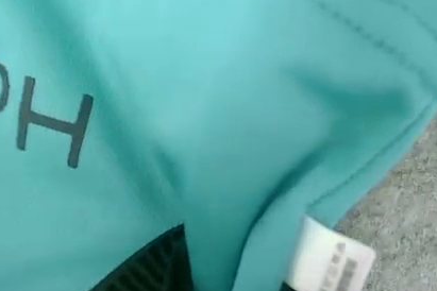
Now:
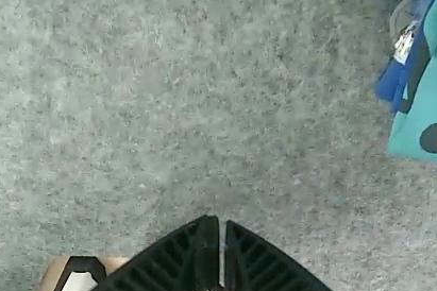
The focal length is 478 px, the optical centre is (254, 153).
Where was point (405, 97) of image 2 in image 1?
out of view
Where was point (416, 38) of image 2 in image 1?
out of view
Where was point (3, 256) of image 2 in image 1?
out of view
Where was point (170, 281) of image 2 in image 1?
on the gripper
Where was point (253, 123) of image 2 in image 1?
out of view
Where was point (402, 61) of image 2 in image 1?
out of view
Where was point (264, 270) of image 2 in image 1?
on the gripper
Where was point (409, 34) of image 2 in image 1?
out of view
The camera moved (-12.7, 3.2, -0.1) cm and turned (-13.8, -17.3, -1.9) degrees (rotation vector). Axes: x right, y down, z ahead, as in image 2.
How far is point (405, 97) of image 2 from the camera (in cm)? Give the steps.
Same point in image 1: out of view, so can't triangulate
Depth by eye ≈ 16.6 cm
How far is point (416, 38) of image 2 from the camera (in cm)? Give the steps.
Same point in image 1: out of view, so can't triangulate
Depth by eye ≈ 16.3 cm
